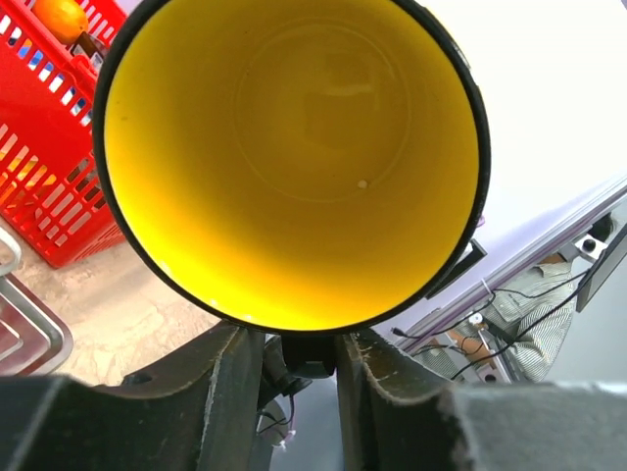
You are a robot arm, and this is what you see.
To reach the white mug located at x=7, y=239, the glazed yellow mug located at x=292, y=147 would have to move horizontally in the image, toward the left.
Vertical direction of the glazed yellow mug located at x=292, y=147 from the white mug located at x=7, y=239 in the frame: up
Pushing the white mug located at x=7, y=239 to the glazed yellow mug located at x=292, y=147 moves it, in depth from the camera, closer
